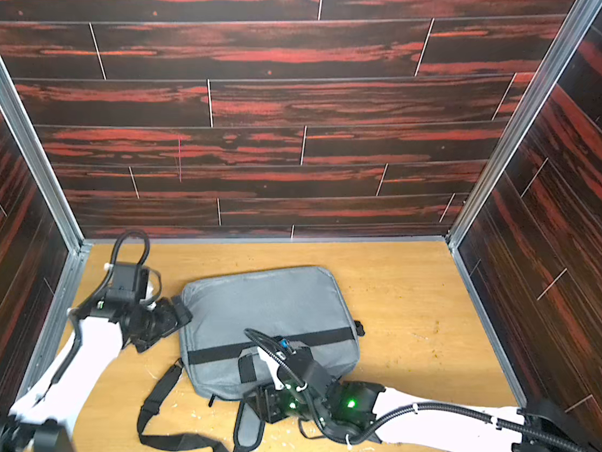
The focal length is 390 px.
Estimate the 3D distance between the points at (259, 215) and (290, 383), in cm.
66.8
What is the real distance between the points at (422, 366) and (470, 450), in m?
0.502
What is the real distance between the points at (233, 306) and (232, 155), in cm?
38.7
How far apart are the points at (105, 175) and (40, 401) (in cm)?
75.1
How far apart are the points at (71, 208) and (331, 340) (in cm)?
83.3
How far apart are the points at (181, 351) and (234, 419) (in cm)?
20.1
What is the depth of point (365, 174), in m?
1.059
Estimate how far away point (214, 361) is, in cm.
91.9
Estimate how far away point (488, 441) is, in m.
0.457
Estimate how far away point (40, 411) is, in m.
0.445
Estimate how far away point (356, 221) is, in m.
1.203
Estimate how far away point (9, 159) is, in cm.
92.7
